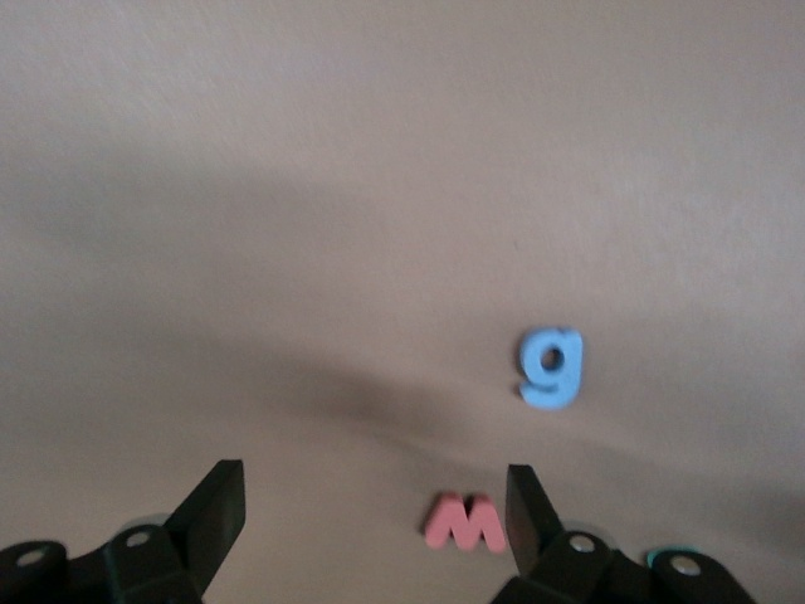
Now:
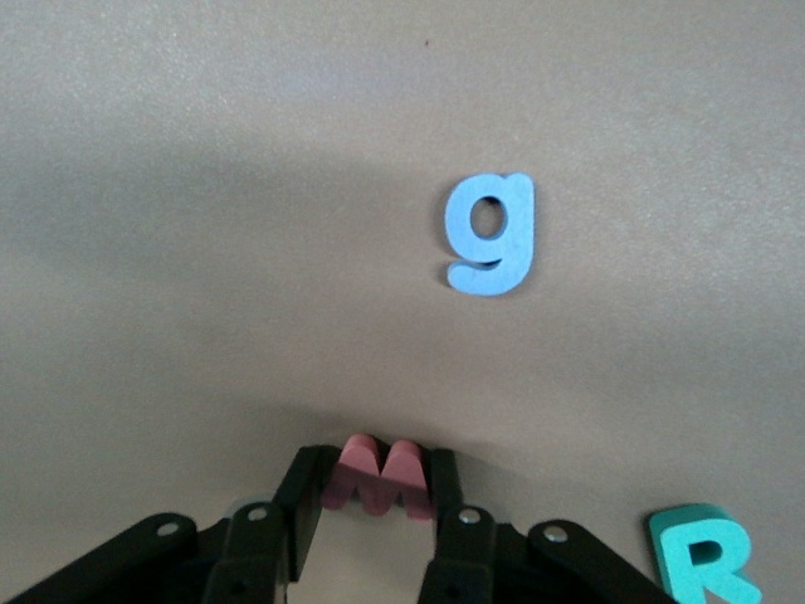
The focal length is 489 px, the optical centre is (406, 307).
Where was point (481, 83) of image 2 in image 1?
[550, 272]
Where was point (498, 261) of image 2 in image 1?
[557, 387]
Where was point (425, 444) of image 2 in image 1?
[496, 502]
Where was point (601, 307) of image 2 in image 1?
[620, 414]
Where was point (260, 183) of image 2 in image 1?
[397, 325]
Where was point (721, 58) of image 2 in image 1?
[700, 266]
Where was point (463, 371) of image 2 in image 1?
[526, 453]
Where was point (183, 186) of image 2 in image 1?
[342, 325]
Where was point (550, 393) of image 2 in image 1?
[583, 469]
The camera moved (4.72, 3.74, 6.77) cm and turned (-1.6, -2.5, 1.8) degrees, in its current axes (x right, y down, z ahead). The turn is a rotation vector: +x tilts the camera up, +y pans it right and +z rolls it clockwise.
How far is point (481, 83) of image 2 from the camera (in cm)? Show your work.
Same point in image 1: (550, 272)
Lens distortion: small
With the camera's turn undone = (550, 272) rotated by (1.6, 2.5, -1.8) degrees = (572, 253)
Disparity in y = 253 - 83 = 170 px
Pixels from centre = 253 - 307 = -54 px
Depth = (focal length * move down - pixels from centre * move ahead) / disparity = (489 * 3.74 - (-54) * 6.77) / 170 = (1828.86 - (-365.58)) / 170 = 2194.44 / 170 = 12.9 cm
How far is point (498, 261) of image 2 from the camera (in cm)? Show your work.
Same point in image 1: (557, 387)
Lens distortion: small
With the camera's turn undone = (557, 387) rotated by (1.6, 2.5, -1.8) degrees = (582, 369)
Disparity in y = 369 - 261 = 108 px
Pixels from centre = 369 - 307 = 62 px
Depth = (focal length * move down - pixels from centre * move ahead) / disparity = (489 * 3.74 - 62 * 6.77) / 108 = (1828.86 - 419.74) / 108 = 1409.12 / 108 = 13.0 cm
